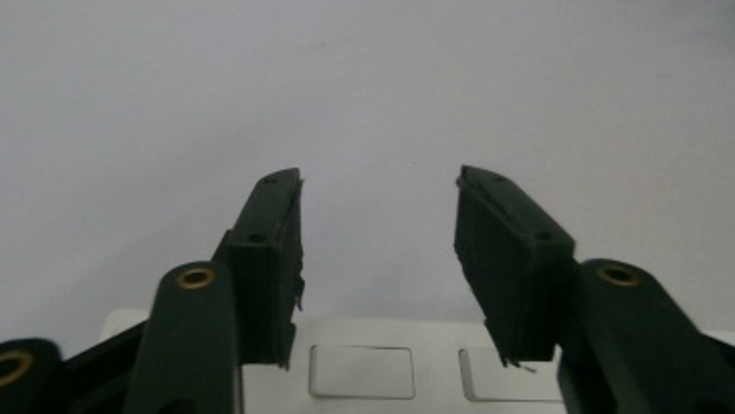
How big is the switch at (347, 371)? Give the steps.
True span: about 2.9 cm
Edges: (312, 370), (412, 373)
Span in the image = sqrt((412 - 312)^2 + (373 - 370)^2) = 100 px
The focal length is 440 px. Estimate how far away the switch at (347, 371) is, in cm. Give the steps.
Depth = focal length * true span / span in the image = 440 * 2.9 / 100 = 12.8 cm
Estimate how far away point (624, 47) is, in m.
0.27
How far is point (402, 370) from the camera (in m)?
0.12
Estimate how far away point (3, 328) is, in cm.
14.9
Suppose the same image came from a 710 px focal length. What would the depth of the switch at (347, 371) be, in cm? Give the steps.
Depth = focal length * true span / span in the image = 710 * 2.9 / 100 = 20.6 cm
